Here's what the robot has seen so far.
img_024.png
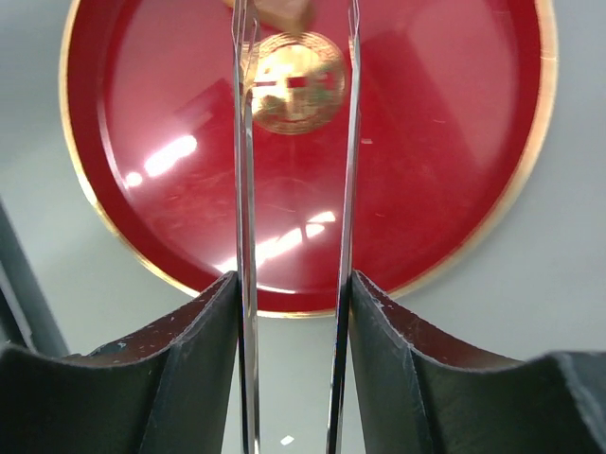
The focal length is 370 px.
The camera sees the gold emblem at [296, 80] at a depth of 0.246 m.
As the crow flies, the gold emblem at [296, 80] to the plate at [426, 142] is 0.094 m.
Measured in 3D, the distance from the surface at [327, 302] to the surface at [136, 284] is 0.137 m.
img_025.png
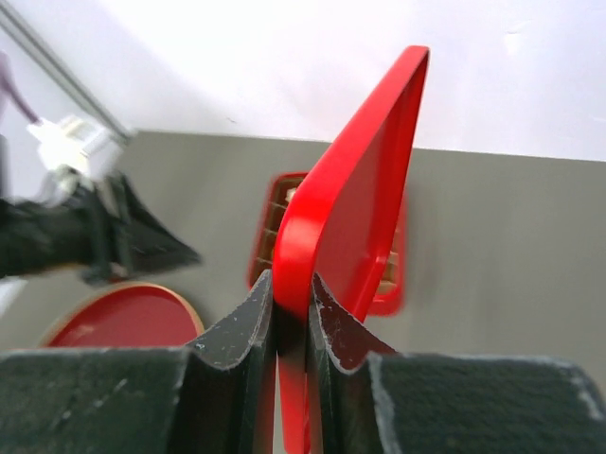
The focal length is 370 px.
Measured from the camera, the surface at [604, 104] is 0.398 m away.
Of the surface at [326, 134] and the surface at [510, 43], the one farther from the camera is the surface at [326, 134].
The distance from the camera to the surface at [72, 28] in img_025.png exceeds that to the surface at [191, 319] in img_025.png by 0.129 m.
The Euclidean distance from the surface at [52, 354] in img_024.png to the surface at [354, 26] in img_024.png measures 0.318 m.
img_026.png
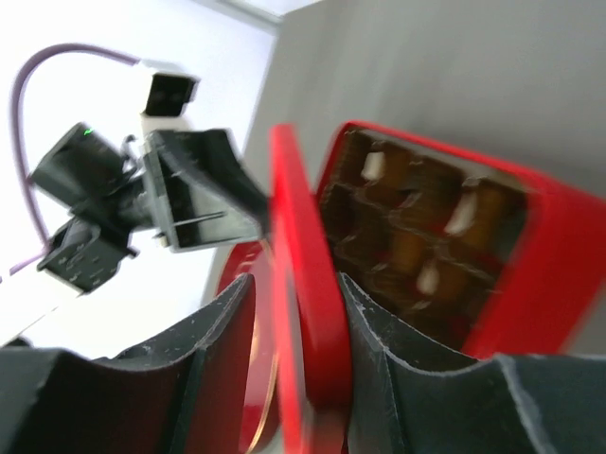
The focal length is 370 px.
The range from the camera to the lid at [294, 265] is 0.132 m.
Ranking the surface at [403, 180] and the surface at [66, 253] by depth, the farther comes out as the surface at [66, 253].
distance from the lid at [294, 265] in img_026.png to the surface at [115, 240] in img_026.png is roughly 0.309 m
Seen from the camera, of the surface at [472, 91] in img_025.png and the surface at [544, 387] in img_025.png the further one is the surface at [472, 91] in img_025.png.
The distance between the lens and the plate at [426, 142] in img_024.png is 0.237 m.
